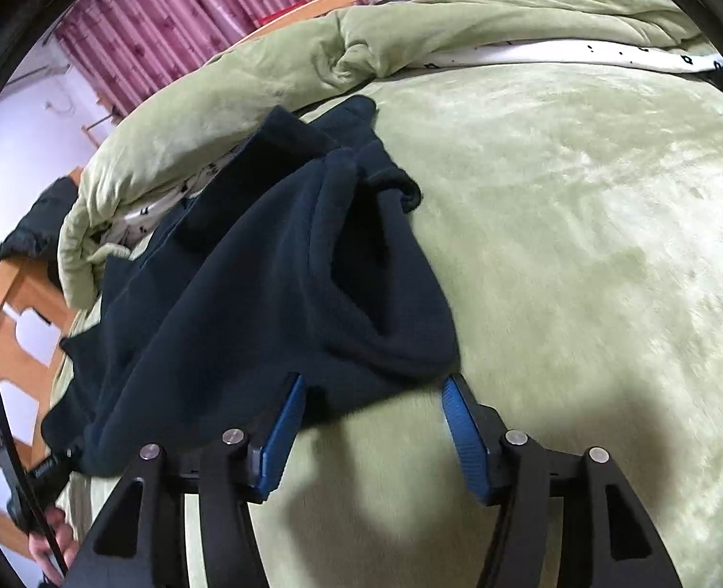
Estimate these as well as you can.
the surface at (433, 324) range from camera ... 11.6 cm
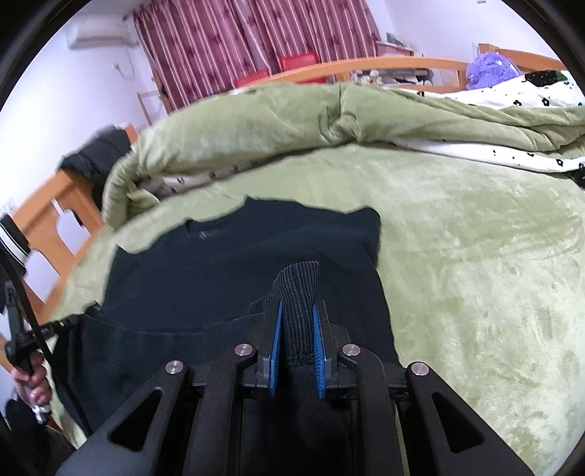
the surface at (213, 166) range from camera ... 59.1 cm
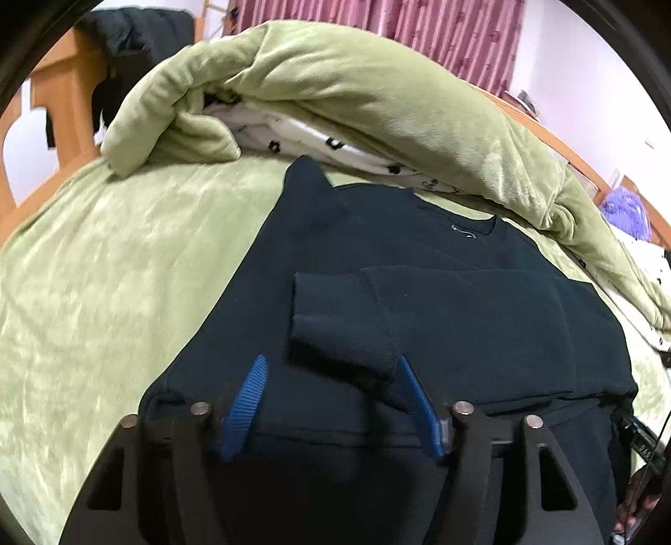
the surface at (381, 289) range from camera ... 18.9 cm
